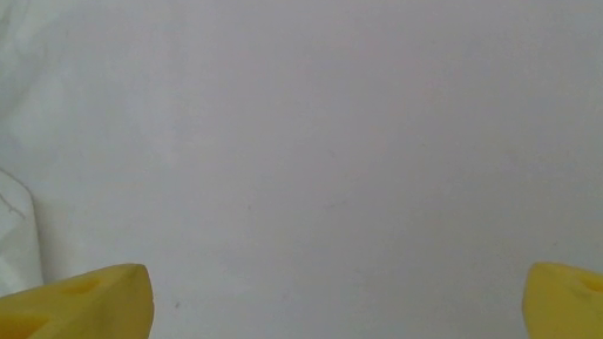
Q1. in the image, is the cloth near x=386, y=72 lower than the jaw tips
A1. no

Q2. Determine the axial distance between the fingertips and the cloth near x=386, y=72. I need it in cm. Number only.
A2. 8.0

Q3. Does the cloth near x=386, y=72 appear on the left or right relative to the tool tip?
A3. right

